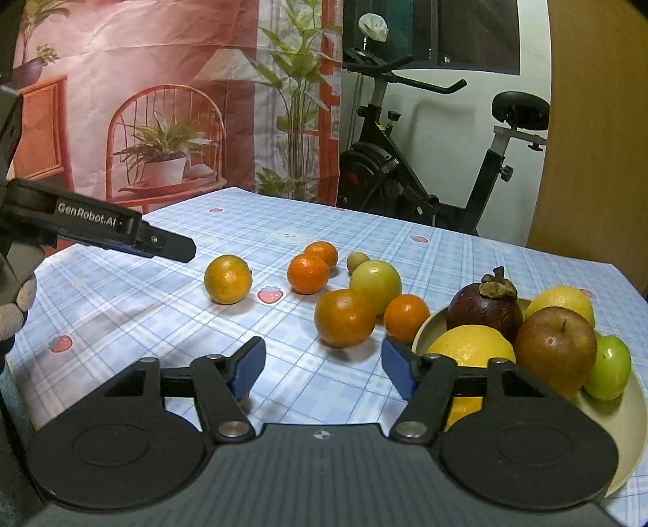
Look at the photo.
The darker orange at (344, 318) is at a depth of 7.9 inches.
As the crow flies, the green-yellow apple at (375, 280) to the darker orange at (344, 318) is 2.1 inches.
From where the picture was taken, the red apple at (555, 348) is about 5.1 inches away.
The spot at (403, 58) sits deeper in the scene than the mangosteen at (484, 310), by 22.9 inches.
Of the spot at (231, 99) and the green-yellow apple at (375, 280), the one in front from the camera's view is the green-yellow apple at (375, 280).
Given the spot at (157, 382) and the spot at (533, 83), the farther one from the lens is the spot at (533, 83).
